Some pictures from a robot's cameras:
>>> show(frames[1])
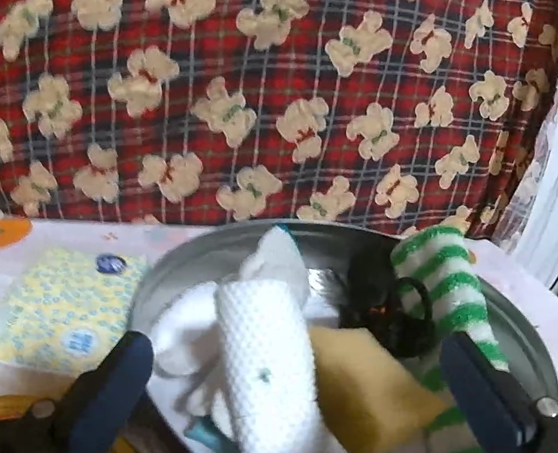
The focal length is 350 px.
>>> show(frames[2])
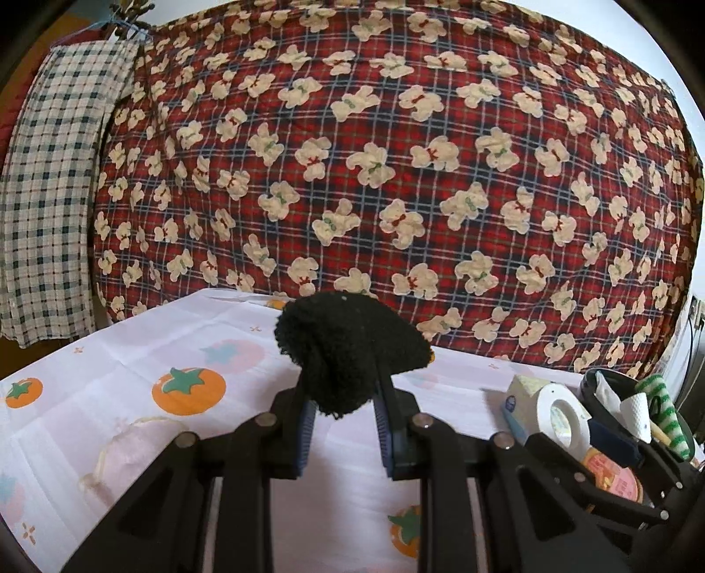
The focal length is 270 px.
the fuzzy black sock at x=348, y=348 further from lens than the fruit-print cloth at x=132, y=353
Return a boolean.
False
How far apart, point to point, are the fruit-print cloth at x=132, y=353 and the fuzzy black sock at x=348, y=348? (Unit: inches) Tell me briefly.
About 12.7 inches.
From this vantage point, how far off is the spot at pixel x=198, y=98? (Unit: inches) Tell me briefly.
15.7 inches or so.
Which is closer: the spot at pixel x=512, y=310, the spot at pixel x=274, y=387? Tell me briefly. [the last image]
Going with the spot at pixel x=274, y=387.
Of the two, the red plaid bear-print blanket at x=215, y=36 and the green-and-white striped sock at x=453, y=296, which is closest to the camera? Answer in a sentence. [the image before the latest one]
The nearer one is the green-and-white striped sock.
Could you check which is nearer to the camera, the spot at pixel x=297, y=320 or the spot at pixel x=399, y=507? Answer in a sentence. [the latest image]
The spot at pixel x=297, y=320 is in front.
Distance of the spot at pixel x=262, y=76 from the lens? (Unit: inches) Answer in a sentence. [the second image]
I'd say 14.4 inches.
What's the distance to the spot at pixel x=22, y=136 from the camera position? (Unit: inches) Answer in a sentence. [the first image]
That's 12.2 inches.
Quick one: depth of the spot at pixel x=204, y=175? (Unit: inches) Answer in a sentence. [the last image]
It's roughly 17.4 inches from the lens.
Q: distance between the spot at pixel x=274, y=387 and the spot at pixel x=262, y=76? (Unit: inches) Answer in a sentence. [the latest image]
They're about 21.4 inches apart.
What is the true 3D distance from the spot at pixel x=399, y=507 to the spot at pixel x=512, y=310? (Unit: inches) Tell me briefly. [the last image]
Just about 14.9 inches.
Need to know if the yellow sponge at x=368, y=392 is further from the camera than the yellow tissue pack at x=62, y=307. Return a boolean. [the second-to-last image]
False
